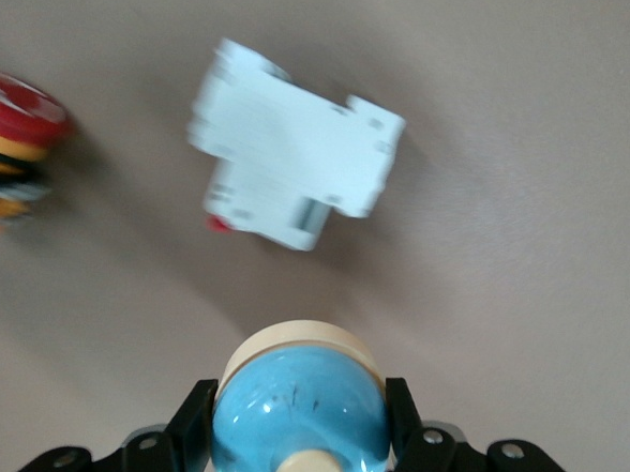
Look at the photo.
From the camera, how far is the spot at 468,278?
Approx. 20.0 cm
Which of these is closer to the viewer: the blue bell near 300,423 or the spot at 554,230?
The blue bell near 300,423
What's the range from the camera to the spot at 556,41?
Approx. 17.2 cm
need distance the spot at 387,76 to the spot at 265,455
Approx. 15.7 cm
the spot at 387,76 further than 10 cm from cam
Yes
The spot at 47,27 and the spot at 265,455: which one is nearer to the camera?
The spot at 265,455
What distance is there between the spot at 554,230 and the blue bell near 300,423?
Approx. 14.8 cm
